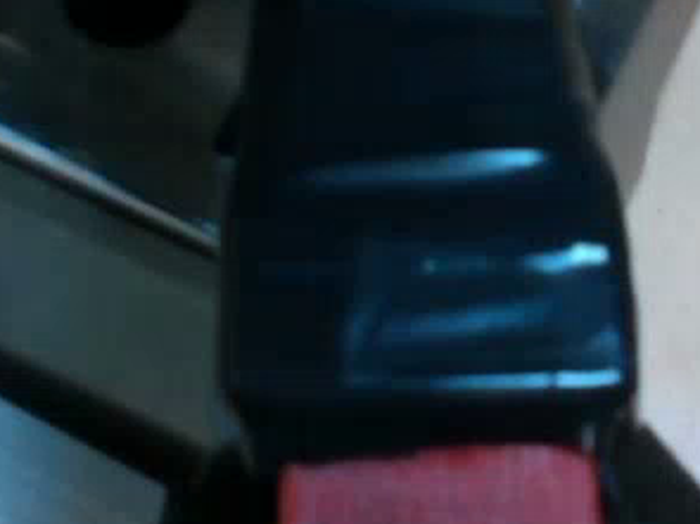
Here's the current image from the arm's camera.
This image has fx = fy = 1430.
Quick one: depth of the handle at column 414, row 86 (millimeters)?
95
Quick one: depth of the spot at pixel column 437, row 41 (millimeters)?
97
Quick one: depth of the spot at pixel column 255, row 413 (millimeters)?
87
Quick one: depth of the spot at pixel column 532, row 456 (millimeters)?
89
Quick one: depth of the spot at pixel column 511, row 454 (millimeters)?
89
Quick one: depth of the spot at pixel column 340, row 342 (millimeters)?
87
